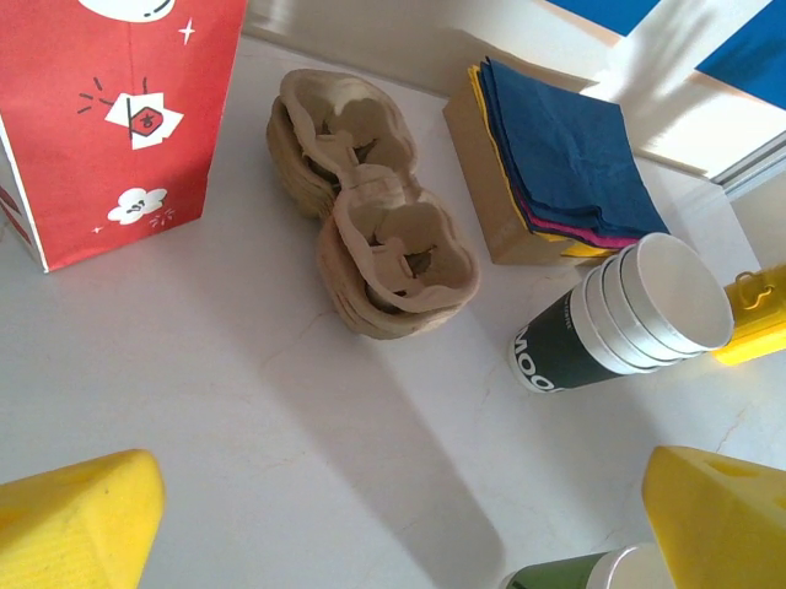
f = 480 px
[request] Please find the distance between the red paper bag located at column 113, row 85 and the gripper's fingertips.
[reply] 8.6 inches
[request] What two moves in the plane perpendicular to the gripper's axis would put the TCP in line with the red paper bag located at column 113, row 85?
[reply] left: 5.1 inches and up: 2.5 inches
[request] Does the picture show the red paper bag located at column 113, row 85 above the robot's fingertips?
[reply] yes
